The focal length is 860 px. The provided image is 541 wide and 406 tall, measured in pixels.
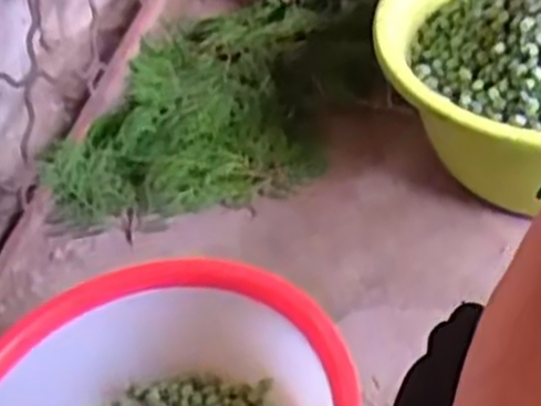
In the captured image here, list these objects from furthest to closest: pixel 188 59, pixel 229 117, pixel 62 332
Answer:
1. pixel 188 59
2. pixel 229 117
3. pixel 62 332

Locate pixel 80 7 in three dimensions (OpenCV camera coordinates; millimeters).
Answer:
(-274, -282, 1242)

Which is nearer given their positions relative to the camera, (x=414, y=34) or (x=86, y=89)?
(x=414, y=34)

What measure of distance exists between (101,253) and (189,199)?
12.5cm

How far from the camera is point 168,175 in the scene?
1098 millimetres

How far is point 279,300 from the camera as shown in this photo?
2.670 ft

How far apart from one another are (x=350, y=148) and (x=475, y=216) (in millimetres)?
203

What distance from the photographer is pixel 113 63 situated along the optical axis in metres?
1.227

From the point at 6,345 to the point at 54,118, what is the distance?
17.86 inches

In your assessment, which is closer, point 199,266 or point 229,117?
point 199,266

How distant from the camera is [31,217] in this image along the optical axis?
1.068 metres

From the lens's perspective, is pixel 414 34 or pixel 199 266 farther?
pixel 414 34

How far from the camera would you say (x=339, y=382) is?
75.0cm

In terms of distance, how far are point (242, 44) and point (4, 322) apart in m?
0.507

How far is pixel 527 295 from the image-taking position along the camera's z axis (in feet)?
1.009

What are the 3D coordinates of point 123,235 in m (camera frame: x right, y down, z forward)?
(-0.179, 0.038, 1.074)

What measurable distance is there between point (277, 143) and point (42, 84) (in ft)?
1.041

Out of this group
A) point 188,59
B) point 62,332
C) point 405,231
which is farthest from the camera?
point 188,59

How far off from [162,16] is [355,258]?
56.7 cm

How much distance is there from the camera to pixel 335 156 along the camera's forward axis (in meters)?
1.116

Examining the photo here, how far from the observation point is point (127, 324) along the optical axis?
0.873 meters

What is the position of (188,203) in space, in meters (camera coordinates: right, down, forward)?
(-0.101, -0.001, 1.082)

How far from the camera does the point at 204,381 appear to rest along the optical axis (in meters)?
0.892
